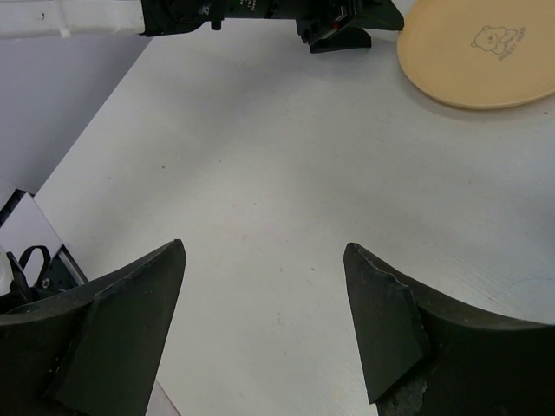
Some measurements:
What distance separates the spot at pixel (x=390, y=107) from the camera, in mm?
400mm

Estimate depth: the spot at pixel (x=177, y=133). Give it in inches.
21.4in

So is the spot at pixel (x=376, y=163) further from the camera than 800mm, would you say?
No

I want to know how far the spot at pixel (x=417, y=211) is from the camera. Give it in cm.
34.8cm

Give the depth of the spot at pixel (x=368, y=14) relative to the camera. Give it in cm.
36.3cm

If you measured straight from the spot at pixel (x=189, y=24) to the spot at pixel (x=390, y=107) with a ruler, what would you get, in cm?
23.8cm

